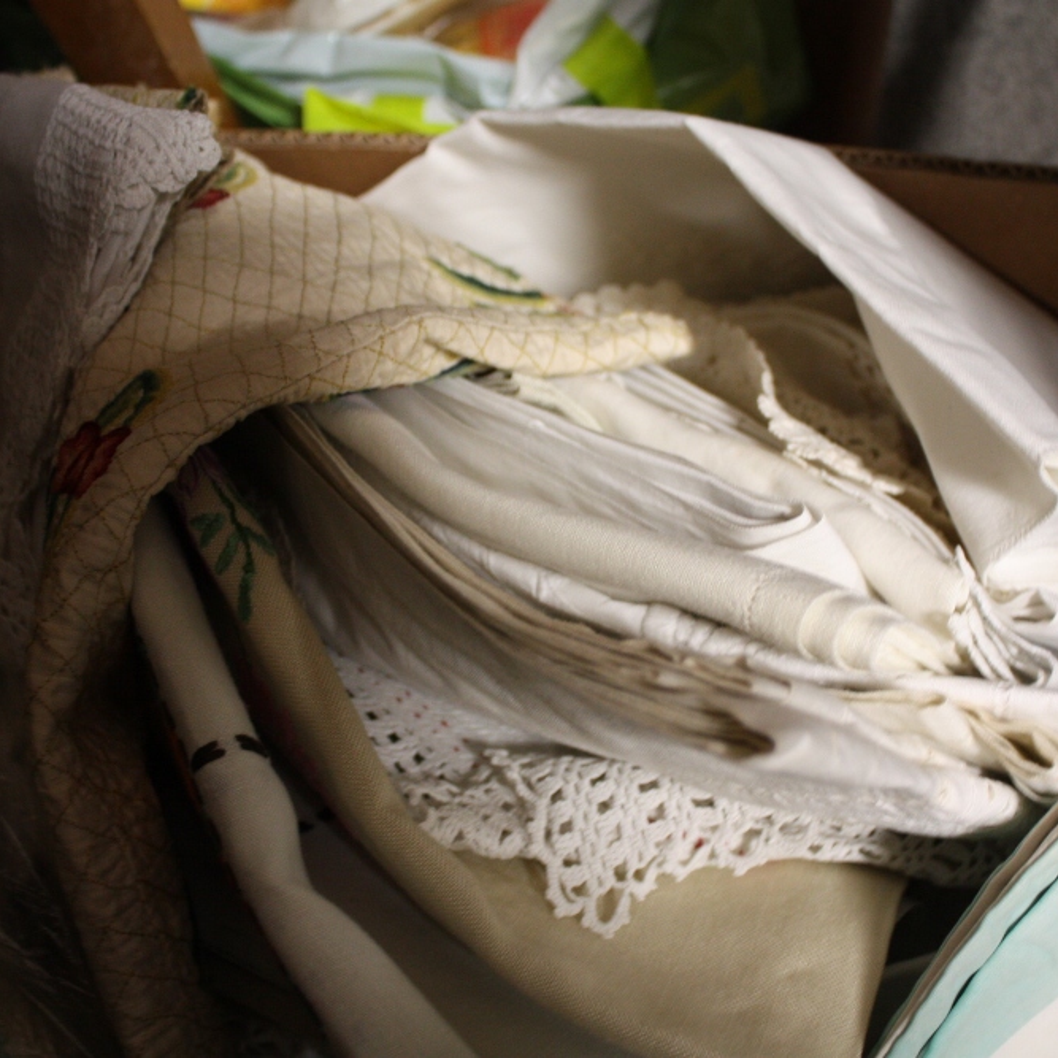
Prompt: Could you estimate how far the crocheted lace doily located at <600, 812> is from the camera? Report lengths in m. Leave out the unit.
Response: 0.353

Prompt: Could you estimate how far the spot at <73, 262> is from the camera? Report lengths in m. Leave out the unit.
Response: 0.394

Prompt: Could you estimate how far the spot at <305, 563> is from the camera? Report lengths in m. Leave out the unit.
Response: 0.414

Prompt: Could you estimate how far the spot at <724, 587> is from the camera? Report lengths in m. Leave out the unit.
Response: 0.321

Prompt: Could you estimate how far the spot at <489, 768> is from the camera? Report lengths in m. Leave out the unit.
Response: 0.374

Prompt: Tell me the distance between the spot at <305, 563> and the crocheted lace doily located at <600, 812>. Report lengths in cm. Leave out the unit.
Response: 13.2

